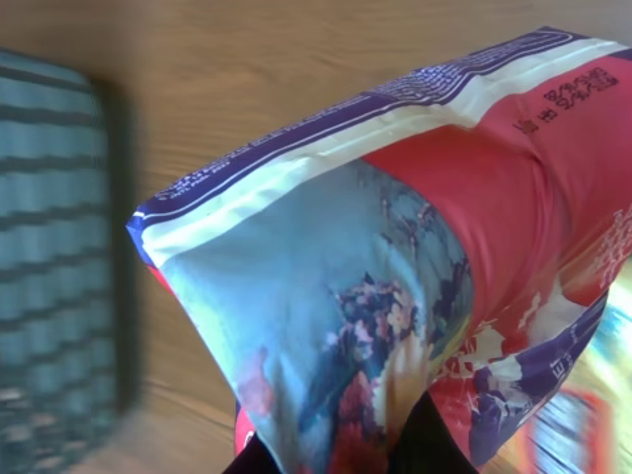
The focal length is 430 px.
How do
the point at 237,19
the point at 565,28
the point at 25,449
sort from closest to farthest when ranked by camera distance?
the point at 565,28, the point at 237,19, the point at 25,449

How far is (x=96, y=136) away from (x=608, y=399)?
1.251 feet

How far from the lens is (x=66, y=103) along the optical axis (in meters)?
0.33

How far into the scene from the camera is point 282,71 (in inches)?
11.37

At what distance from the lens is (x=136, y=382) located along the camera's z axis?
451mm

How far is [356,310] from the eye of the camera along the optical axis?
0.07m

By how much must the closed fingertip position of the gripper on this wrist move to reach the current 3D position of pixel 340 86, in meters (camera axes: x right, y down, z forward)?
(0.010, -0.128, 0.170)

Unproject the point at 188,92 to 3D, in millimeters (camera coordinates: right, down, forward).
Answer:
(-99, -113, 343)

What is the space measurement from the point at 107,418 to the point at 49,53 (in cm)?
36.9

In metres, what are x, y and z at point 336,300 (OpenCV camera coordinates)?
(0.003, 0.010, 0.067)

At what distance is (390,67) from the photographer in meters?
0.24

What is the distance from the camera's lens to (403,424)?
0.210 feet

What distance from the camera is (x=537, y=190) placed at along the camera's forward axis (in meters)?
0.09

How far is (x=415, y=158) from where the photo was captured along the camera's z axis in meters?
0.08

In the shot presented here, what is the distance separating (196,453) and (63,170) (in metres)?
0.28

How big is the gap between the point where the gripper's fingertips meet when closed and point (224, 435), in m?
0.34

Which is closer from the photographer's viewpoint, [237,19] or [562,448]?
[562,448]

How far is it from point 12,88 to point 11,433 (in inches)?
10.26

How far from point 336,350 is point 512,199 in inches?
1.90

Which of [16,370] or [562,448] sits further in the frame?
[16,370]

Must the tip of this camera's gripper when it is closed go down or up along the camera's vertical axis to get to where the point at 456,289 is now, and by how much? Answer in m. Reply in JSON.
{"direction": "up", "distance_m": 0.025}

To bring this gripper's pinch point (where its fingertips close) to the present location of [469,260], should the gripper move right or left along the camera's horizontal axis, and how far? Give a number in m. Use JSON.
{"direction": "right", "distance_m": 0.022}

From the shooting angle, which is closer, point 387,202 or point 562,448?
point 387,202

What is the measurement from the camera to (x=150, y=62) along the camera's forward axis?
36.4 centimetres

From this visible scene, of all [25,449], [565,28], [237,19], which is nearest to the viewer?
[565,28]

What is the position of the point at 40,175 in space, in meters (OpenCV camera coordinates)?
(-0.198, -0.044, 0.319)
